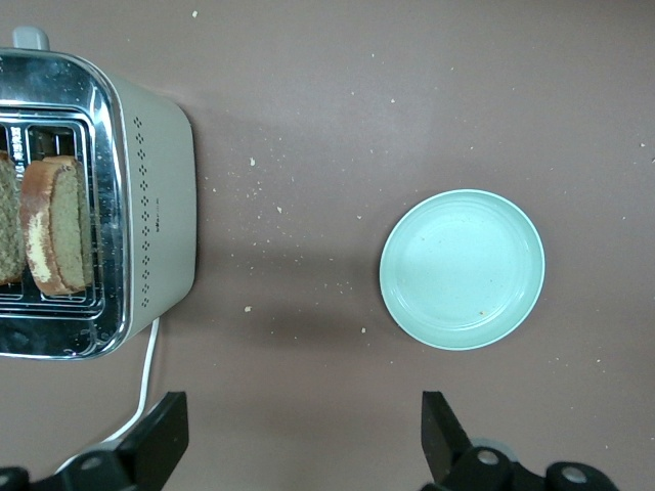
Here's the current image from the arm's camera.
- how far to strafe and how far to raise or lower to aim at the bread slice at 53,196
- Approximately 17.9 cm left and 8.9 cm up.
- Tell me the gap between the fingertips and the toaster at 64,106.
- Distance is 28.4 cm.
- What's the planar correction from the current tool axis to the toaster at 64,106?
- You'd move 18.8 cm left and 15.7 cm up.
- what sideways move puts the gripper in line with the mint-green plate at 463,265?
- Close to 17.4 cm right.
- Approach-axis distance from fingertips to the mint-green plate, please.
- 33.2 cm.
